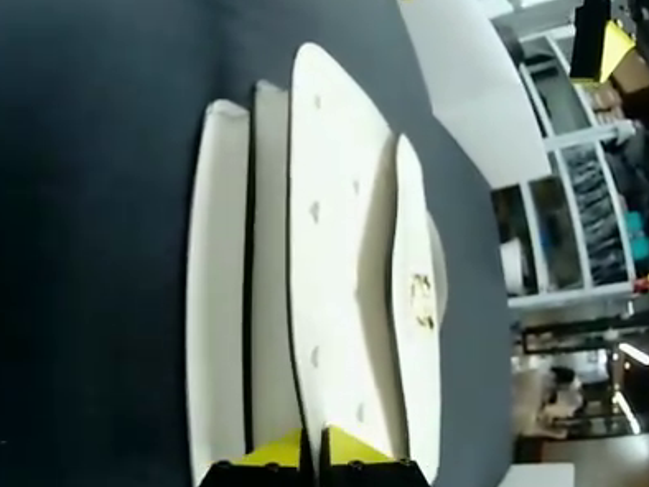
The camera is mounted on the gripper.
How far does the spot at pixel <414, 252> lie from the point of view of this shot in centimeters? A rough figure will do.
16 cm.
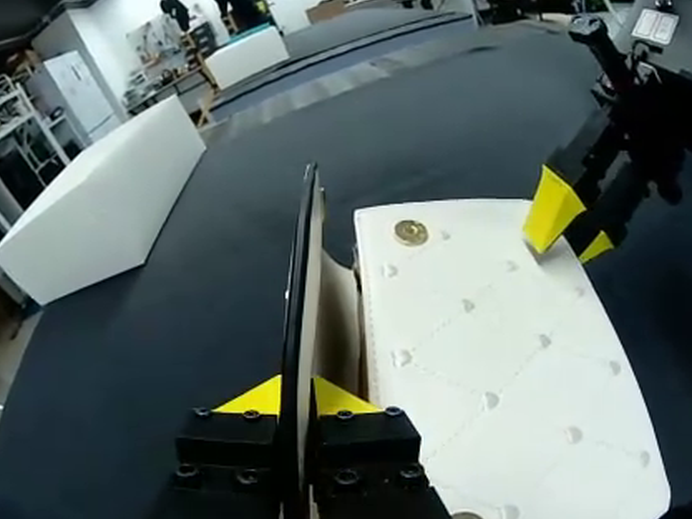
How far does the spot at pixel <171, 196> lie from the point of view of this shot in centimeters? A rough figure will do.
53 cm.
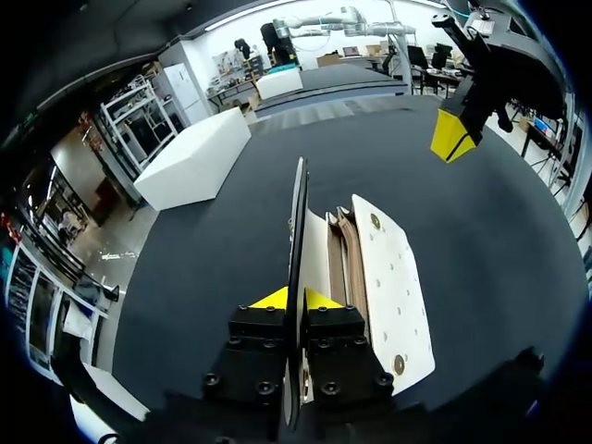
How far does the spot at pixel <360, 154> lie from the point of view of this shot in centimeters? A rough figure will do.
47 cm.
